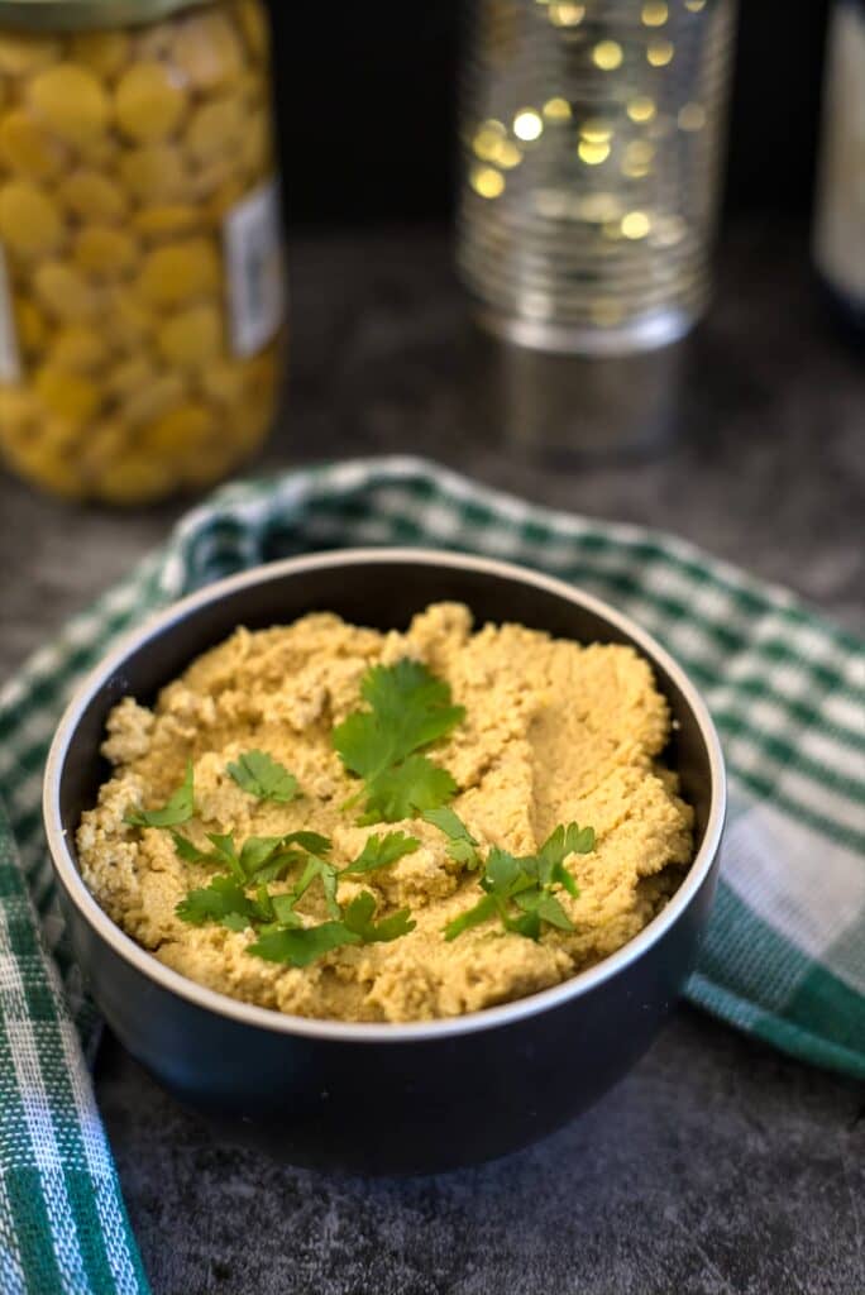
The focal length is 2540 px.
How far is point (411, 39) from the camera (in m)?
0.83
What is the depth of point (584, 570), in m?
0.66
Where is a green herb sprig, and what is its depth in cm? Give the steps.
Pixel: (526, 884)
Edges: (445, 939), (593, 840)
Apparent size = sqrt((593 - 445)^2 + (939 - 840)^2) = 178 px
Physical size: about 3.5 cm
Distance from the camera = focal length * physical size / apparent size = 2540 * 3.5 / 178 = 49.9 cm
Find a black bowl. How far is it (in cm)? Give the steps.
Pixel: (381, 1062)
Edges: (257, 570), (474, 1161)
Apparent size = sqrt((474 - 257)^2 + (1161 - 570)^2) = 630 px
Physical size: about 12.1 cm
Distance from the camera = focal length * physical size / apparent size = 2540 * 12.1 / 630 = 48.8 cm
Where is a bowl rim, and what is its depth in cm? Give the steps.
Pixel: (369, 1028)
Edges: (43, 811), (721, 806)
Apparent size = sqrt((721 - 43)^2 + (811 - 806)^2) = 678 px
Physical size: about 13.3 cm
Distance from the camera = focal length * physical size / apparent size = 2540 * 13.3 / 678 = 49.8 cm
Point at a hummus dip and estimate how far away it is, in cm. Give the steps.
Pixel: (502, 796)
Edges: (77, 831), (679, 796)
Apparent size = sqrt((679 - 77)^2 + (831 - 796)^2) = 603 px
Physical size: about 12.5 cm
Distance from the camera = focal length * physical size / apparent size = 2540 * 12.5 / 603 = 52.7 cm
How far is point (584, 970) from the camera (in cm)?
48.9
